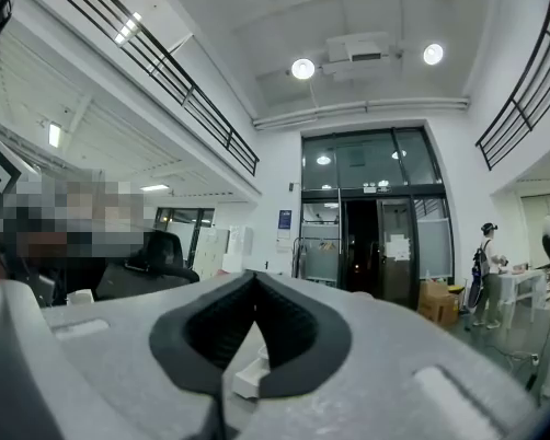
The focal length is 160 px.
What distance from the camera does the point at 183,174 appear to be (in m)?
3.430

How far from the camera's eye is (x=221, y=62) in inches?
103.37

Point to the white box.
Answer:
[252, 370]

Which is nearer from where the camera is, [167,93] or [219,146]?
[167,93]

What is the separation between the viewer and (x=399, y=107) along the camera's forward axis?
11.063ft

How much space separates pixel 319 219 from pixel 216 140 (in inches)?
116.43

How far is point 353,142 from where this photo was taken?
13.766 ft

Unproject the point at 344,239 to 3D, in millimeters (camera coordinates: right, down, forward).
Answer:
(1611, 468, 3800)

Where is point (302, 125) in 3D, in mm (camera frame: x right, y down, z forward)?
(894, -2778, 4408)

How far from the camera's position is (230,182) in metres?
3.111

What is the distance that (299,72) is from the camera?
2.927 meters

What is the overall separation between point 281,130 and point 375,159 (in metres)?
2.838

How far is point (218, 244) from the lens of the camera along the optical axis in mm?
3932

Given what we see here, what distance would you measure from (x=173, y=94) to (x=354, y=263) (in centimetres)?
488.3

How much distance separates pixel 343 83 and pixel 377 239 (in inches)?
170.97

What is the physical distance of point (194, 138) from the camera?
7.016 feet

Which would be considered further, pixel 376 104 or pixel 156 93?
pixel 376 104

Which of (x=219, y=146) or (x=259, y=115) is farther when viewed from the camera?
(x=259, y=115)
